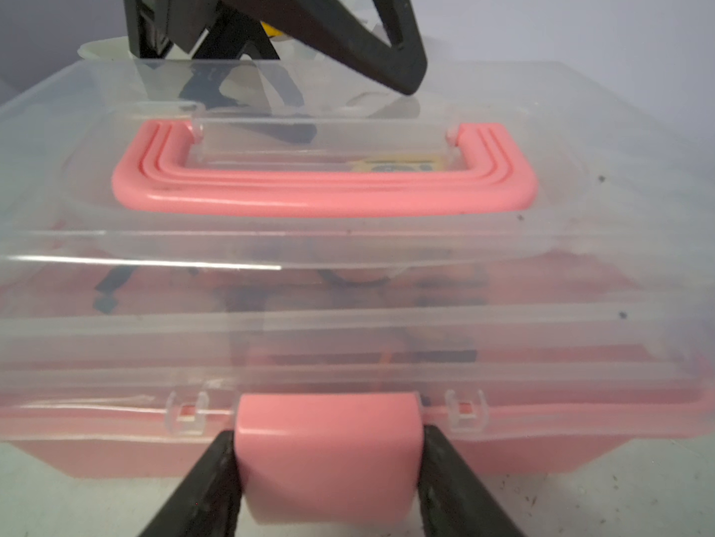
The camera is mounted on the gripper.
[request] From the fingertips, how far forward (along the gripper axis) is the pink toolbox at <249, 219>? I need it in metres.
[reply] approximately 0.026 metres
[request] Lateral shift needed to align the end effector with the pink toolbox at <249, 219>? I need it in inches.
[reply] left 0.9 inches
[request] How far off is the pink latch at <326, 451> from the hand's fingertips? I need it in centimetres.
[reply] approximately 1.8 centimetres
